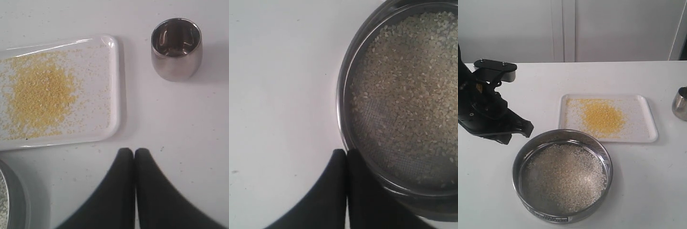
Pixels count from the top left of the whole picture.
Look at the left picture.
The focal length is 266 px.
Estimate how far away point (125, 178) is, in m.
0.091
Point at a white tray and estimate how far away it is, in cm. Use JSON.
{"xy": [113, 81], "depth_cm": 44.8}
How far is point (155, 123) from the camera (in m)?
0.405
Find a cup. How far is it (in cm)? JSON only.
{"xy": [176, 47], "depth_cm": 42.7}
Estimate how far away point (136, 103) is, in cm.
42.6
